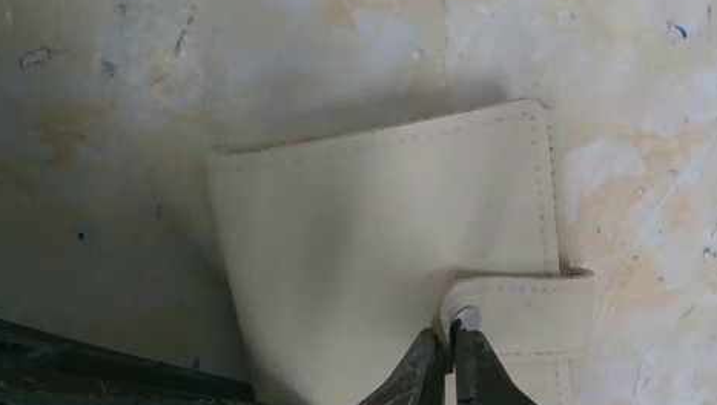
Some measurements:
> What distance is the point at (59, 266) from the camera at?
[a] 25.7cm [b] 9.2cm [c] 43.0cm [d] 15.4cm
[d]
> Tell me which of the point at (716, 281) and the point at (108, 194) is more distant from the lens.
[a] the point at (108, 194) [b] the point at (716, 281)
[b]
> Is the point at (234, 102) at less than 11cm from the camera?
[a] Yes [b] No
[b]
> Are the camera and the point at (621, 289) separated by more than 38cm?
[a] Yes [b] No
[b]
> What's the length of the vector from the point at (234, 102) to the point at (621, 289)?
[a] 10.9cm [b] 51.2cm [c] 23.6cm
[a]
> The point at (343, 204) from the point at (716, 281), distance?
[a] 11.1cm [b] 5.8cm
[a]
